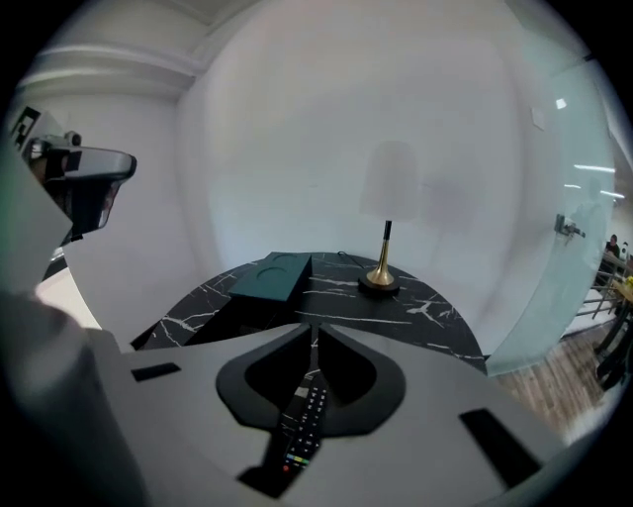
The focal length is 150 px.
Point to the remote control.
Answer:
(303, 428)

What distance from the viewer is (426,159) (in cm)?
40.7

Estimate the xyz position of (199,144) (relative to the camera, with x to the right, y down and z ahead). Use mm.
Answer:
(-809, -739, 735)

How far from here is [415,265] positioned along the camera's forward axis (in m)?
0.554

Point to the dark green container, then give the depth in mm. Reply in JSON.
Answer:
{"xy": [269, 277], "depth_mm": 373}

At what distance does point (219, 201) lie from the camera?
2.731 feet

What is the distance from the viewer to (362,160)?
49.2 centimetres

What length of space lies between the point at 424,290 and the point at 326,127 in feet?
2.203

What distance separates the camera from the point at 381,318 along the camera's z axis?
0.308m

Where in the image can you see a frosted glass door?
(568, 233)

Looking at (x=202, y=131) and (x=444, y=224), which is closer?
(x=444, y=224)

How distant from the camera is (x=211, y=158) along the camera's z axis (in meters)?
0.739

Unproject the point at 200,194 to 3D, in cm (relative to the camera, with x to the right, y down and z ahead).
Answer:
(-85.1, -41.5, 89.0)

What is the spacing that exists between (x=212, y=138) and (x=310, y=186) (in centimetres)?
76.2

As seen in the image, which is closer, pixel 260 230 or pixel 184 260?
pixel 260 230

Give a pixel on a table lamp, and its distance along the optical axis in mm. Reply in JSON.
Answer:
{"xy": [381, 281], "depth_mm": 394}

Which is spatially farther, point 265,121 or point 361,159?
point 265,121

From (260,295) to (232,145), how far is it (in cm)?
83.3

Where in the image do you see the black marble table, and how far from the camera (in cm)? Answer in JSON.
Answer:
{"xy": [420, 315], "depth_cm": 29.7}

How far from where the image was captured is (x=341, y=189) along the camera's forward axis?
0.560 m

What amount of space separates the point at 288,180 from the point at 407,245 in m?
0.576

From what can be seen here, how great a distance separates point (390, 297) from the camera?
1.213 ft
